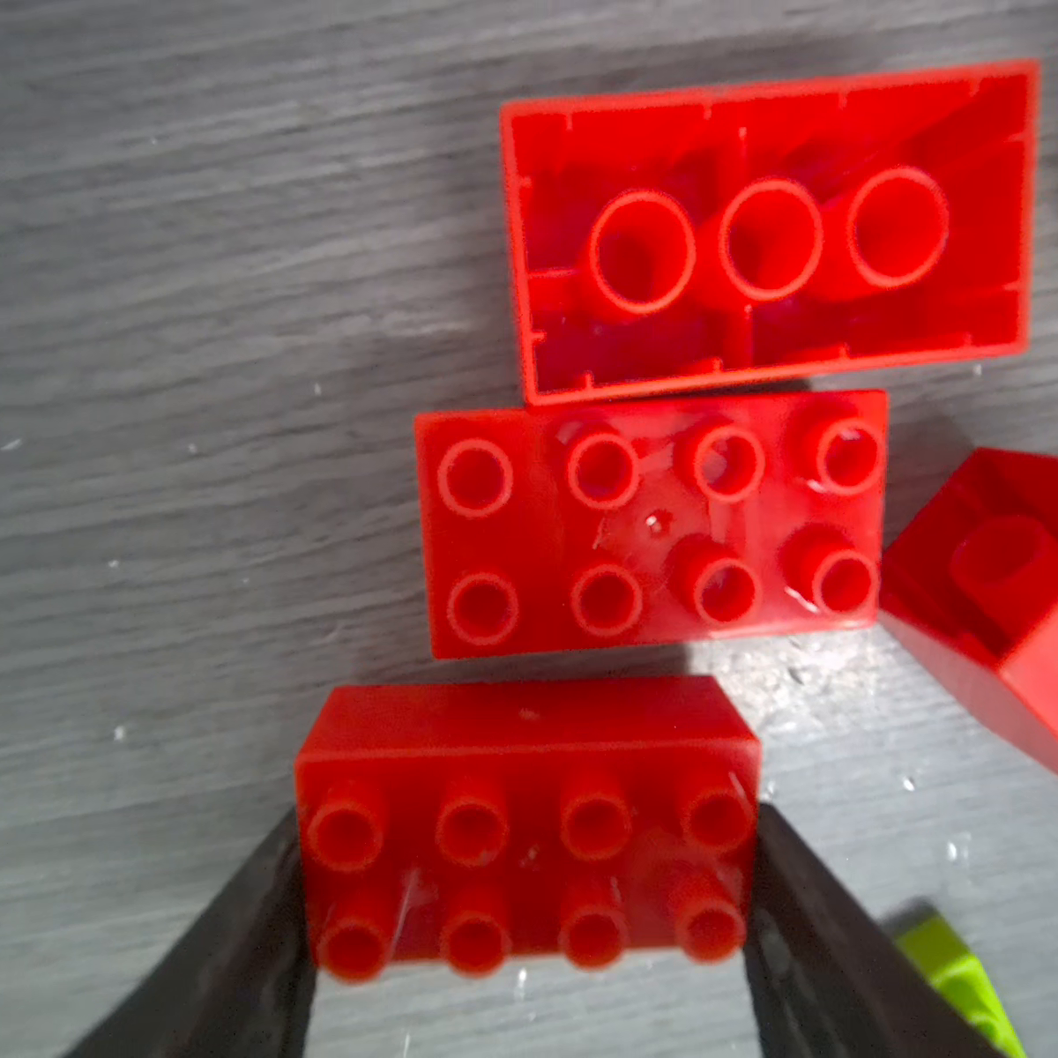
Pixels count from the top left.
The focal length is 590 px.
If the photo were read like a map with north at the top, which of the studs-up red brick seen at (x=648, y=519) or the red lego brick seen at (x=518, y=817) would be further north?
the studs-up red brick
Working up from the photo's lower edge, would the red lego brick seen at (x=518, y=817) be met later than the studs-up red brick seen at (x=648, y=519)?
no
